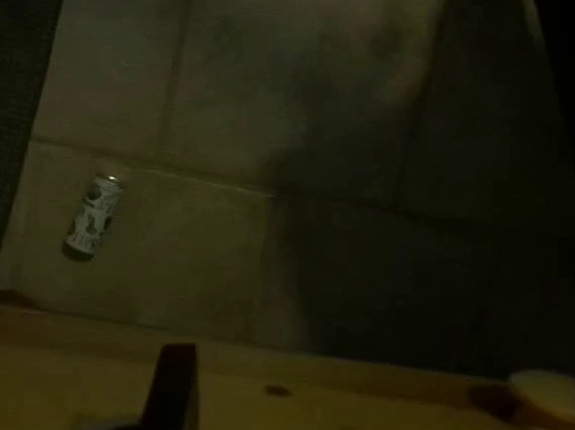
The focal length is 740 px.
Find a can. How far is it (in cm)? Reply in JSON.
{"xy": [91, 222], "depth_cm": 89.8}
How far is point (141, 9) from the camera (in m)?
0.838
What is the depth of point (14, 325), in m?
0.297
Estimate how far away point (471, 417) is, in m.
0.288
